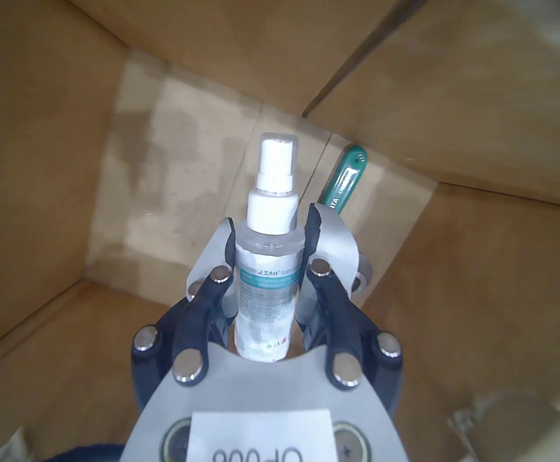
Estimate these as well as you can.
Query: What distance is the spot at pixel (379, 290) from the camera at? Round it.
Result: 0.21 metres
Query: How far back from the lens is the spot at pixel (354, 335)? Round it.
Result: 0.07 metres
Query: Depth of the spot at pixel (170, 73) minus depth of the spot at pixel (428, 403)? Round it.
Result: 0.03 metres
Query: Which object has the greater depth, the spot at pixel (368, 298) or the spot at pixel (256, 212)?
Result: the spot at pixel (368, 298)
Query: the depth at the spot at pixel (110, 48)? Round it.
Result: 0.14 metres
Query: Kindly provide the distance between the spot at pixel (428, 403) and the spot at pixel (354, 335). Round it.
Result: 0.13 metres
